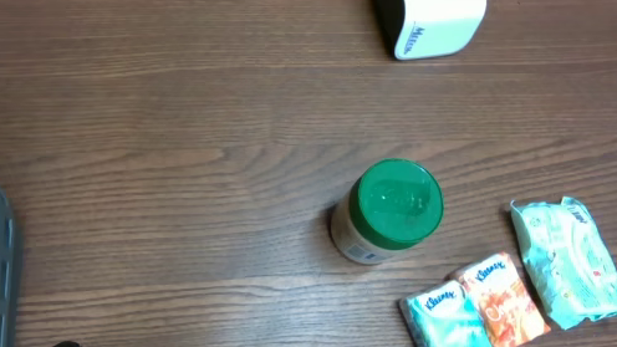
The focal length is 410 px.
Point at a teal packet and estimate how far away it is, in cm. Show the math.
Pixel: (571, 266)
Opposite edges: (545, 203), (592, 320)
Size in the image = √((592 − 545)² + (320 − 203)²) = 126 px
Real size ≈ 10.9 cm
Distance = focal length × real size ÷ size in the image = 410 × 10.9 ÷ 126 = 35.5 cm
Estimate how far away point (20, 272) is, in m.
0.323
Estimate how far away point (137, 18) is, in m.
0.406
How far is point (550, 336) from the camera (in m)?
0.366
